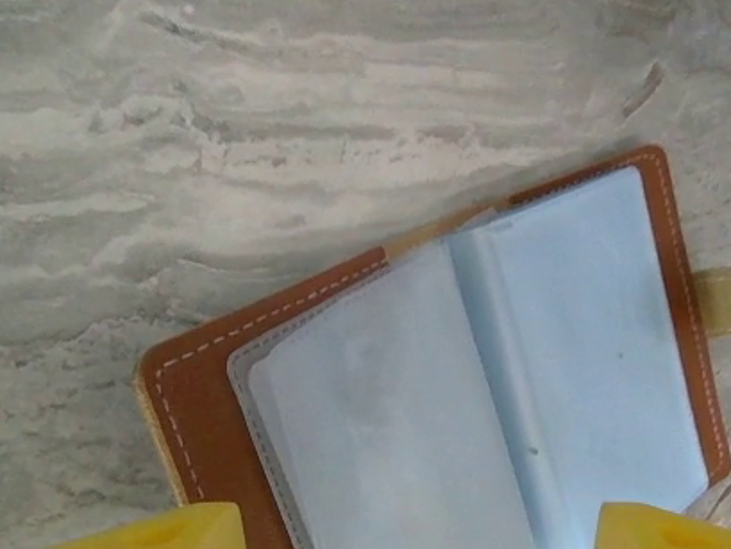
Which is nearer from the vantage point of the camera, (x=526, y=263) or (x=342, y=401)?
(x=342, y=401)

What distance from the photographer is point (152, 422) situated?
10.6cm

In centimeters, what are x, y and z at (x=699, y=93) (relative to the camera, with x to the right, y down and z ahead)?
(10.5, -5.7, 21.3)

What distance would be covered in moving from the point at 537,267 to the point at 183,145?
0.269ft

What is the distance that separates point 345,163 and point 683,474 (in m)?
0.127

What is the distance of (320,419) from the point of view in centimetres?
12.1

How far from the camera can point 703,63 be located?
21.5cm

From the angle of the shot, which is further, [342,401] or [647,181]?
[647,181]

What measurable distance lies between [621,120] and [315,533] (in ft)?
0.463

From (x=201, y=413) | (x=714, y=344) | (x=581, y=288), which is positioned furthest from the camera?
(x=714, y=344)

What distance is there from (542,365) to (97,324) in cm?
9.6

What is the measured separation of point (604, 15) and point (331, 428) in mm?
141

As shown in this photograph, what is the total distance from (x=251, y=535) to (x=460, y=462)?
48mm

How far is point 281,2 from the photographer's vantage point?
143 millimetres

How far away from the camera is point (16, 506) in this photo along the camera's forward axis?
11.8cm

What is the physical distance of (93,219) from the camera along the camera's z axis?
0.125 meters

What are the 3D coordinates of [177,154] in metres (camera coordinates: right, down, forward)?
(-0.035, -0.022, 0.132)

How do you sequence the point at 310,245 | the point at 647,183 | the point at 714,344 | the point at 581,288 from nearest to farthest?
the point at 310,245, the point at 581,288, the point at 647,183, the point at 714,344

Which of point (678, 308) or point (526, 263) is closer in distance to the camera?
point (526, 263)

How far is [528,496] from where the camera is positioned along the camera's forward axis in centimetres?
16.0

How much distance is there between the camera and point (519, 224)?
0.158m

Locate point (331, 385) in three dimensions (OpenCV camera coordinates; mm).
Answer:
(-6, 19, 124)

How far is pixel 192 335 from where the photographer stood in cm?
11.2
